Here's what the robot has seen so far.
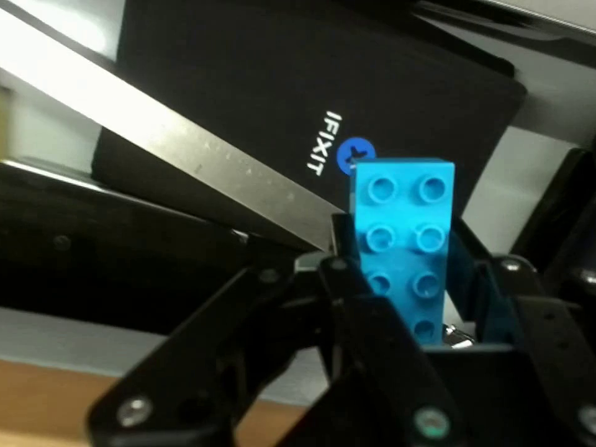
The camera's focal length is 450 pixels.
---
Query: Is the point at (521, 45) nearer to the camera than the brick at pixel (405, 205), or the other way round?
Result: brick at pixel (405, 205)
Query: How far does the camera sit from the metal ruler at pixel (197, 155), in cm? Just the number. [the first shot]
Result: 25.3
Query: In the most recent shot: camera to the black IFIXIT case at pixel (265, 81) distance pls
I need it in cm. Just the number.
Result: 24.4
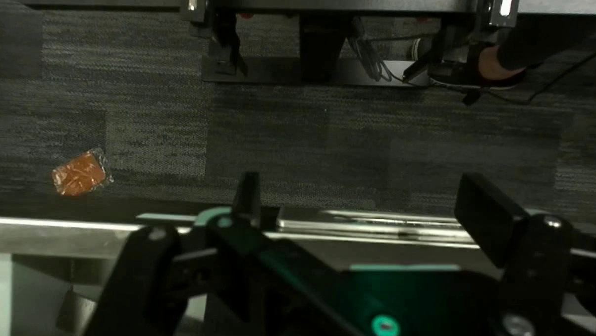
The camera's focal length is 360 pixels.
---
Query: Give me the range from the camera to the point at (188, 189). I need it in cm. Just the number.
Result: 105.9
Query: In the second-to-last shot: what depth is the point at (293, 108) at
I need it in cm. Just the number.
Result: 24.7
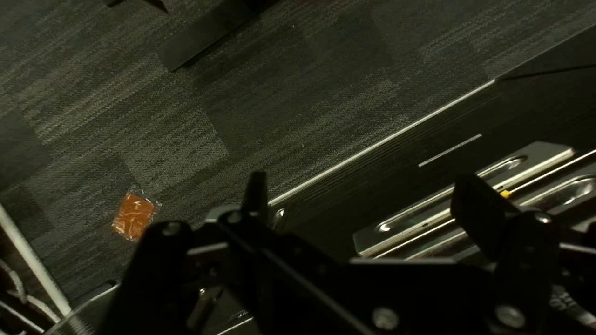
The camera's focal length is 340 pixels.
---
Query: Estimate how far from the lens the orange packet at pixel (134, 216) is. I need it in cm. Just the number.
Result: 106.9
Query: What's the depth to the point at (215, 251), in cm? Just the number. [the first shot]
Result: 26.9
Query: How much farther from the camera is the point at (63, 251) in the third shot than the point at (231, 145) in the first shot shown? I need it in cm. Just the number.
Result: 86.4
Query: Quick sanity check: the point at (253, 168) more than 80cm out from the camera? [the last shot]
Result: Yes.
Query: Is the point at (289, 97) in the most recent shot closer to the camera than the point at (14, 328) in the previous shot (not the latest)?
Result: No.
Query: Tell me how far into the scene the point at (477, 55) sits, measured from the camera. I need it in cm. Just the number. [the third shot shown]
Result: 88.9
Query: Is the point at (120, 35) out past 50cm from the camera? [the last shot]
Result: Yes.
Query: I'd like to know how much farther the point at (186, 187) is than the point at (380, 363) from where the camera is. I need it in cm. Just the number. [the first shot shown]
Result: 17.8
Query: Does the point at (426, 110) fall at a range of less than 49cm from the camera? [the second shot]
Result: No.
